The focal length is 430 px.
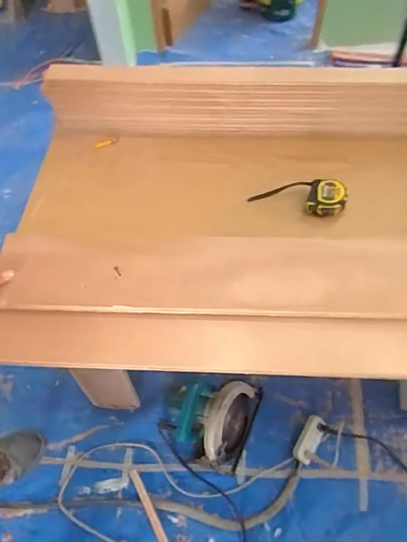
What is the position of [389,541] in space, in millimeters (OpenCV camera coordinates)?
(447, 650, 1022)

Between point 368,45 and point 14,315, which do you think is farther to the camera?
point 368,45

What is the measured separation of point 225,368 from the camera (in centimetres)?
62.5

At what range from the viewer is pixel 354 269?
68.2 centimetres

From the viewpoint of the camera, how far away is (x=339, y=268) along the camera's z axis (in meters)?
0.68

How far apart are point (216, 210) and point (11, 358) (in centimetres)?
44.6

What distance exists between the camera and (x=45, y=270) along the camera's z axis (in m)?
0.69

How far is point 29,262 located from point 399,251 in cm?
61.4

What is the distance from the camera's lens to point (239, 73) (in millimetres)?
826

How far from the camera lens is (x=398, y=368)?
1.967ft

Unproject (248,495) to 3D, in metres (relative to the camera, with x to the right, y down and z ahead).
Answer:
(0.115, 0.569, 1.078)

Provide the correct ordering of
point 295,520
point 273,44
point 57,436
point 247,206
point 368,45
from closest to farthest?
point 247,206
point 295,520
point 57,436
point 368,45
point 273,44

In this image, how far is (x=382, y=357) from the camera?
60.6cm

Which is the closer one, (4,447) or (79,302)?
(79,302)

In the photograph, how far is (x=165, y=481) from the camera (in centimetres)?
110.8

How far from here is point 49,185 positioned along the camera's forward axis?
863 mm

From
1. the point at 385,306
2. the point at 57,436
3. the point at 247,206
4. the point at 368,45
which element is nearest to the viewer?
the point at 385,306

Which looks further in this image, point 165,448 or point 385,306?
point 165,448

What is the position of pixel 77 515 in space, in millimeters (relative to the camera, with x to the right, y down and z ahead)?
(-318, 615, 1072)

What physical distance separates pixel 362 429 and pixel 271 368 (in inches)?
26.72

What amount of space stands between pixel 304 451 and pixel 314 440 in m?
0.07

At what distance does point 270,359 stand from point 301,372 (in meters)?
0.05

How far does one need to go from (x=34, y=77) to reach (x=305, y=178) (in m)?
1.87
